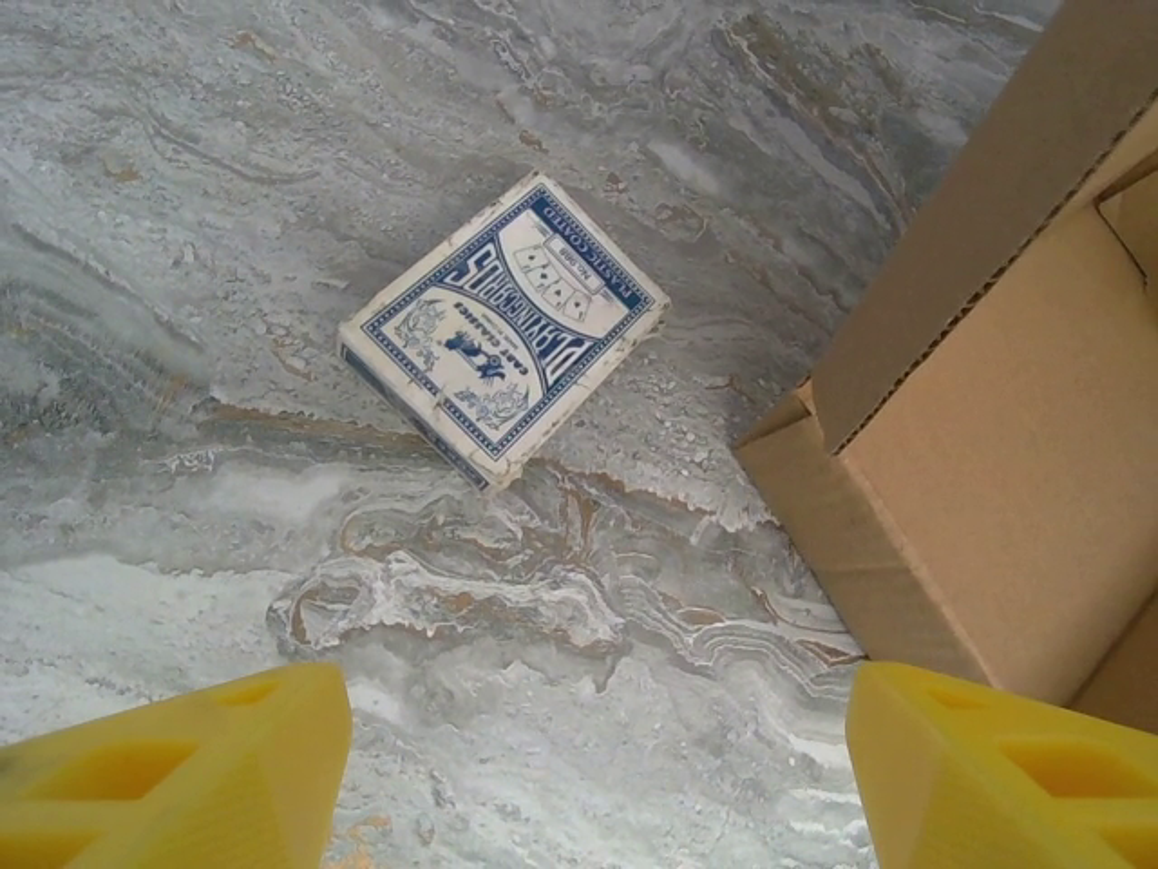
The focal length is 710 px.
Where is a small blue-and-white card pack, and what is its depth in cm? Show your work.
Location: (502, 326)
Opposite edges: (430, 251), (583, 399)
Span in the image = sqrt((583 - 430)^2 + (399 - 251)^2) = 213 px
True span ≈ 6.5 cm
Depth = focal length * true span / span in the image = 710 * 6.5 / 213 = 21.7 cm
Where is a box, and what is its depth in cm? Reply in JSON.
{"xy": [1014, 453], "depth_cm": 29.2}
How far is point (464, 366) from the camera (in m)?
0.212
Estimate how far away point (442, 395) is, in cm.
20.7
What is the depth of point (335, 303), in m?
0.223
